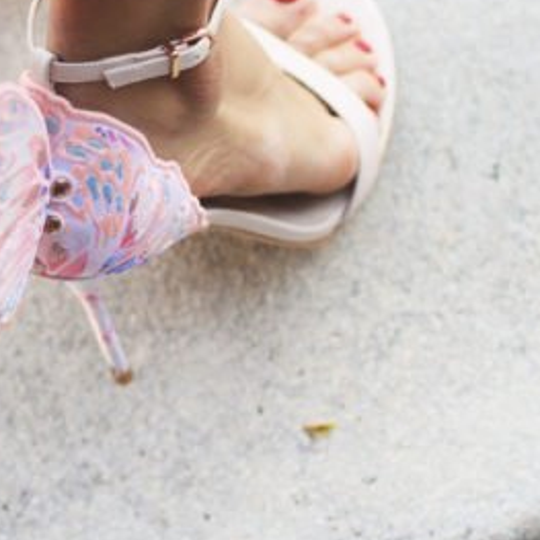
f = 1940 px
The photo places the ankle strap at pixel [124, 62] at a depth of 85.5 cm.
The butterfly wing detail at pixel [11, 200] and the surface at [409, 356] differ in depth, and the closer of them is the butterfly wing detail at pixel [11, 200].
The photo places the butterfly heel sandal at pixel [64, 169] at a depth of 83.1 cm.
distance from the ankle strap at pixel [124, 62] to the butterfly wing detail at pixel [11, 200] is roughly 9.6 cm
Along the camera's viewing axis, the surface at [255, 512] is 96.2 cm out.
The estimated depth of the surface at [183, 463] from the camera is 98.0 cm.
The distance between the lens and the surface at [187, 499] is 97.0 cm.
